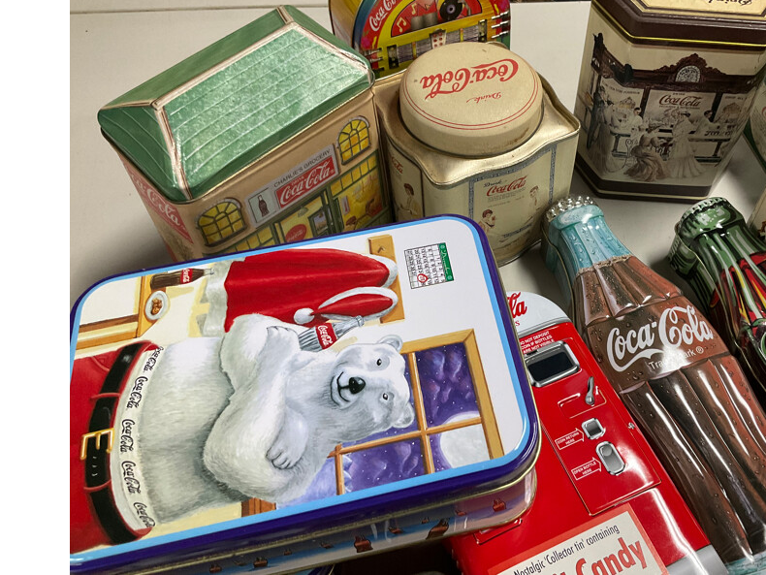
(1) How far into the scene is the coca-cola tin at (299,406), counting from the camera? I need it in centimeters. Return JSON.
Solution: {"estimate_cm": 30.8}
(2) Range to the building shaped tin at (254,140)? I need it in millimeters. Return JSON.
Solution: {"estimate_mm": 346}
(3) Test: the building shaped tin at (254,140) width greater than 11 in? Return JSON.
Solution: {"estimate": false}
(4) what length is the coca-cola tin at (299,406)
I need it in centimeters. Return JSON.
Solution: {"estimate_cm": 18.2}
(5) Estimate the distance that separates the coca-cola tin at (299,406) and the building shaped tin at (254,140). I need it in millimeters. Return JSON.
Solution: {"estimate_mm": 122}
